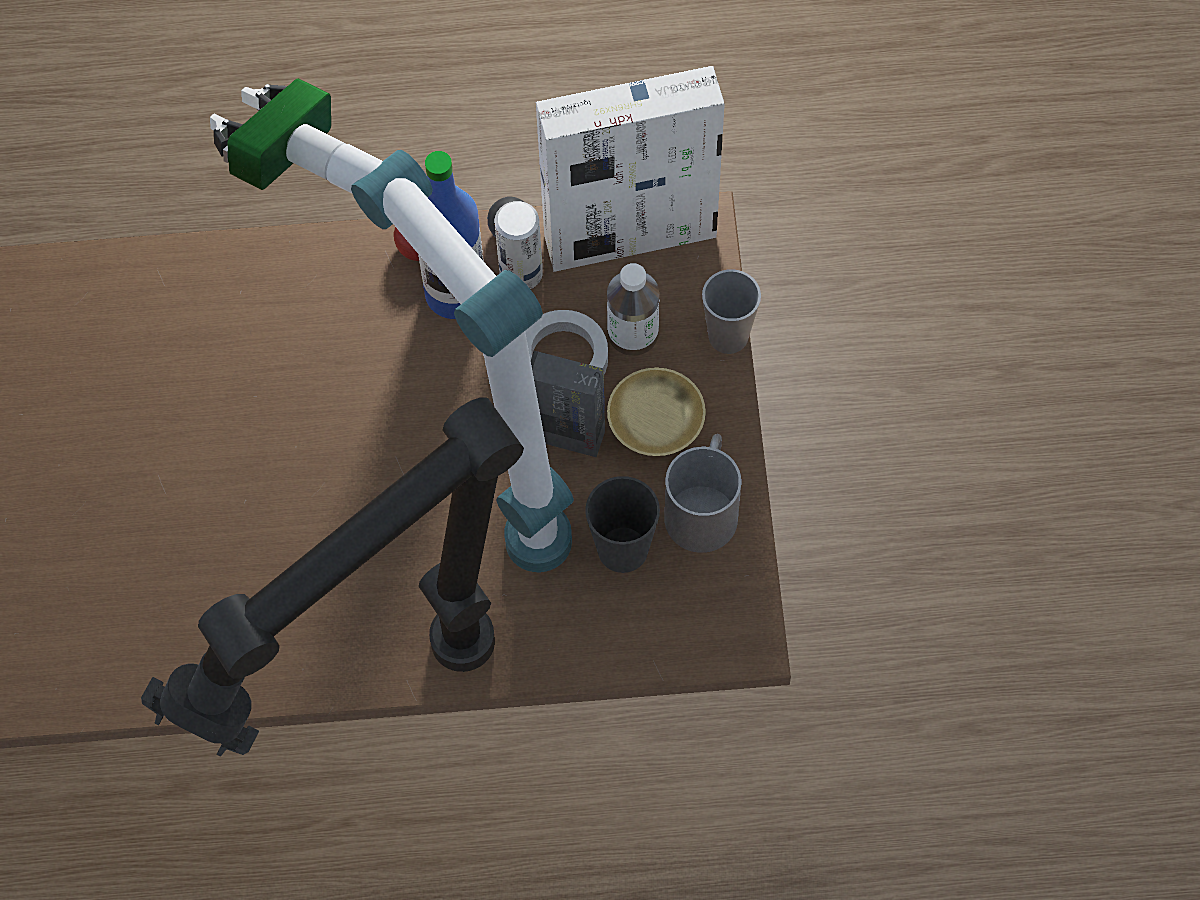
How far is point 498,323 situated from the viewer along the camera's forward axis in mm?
2417

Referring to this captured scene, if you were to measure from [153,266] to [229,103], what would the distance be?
99.1 cm

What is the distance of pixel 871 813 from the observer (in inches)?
137.46

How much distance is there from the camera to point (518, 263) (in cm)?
298.5

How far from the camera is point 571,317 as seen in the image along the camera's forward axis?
3009 millimetres

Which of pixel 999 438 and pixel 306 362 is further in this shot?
pixel 999 438

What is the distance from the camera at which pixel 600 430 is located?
2928 millimetres

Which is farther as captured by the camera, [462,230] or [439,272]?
[462,230]

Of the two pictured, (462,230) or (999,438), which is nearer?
(462,230)

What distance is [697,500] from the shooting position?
2926 millimetres

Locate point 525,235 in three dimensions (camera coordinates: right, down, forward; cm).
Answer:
(-8.8, -25.3, 293.4)

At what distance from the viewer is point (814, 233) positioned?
3.89m

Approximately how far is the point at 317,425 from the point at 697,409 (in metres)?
0.46

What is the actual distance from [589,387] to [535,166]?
1.21 m

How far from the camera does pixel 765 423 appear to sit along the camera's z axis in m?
3.75

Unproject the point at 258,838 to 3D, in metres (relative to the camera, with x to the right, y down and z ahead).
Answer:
(-0.479, 0.545, 3.487)

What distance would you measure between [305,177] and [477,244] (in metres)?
1.09
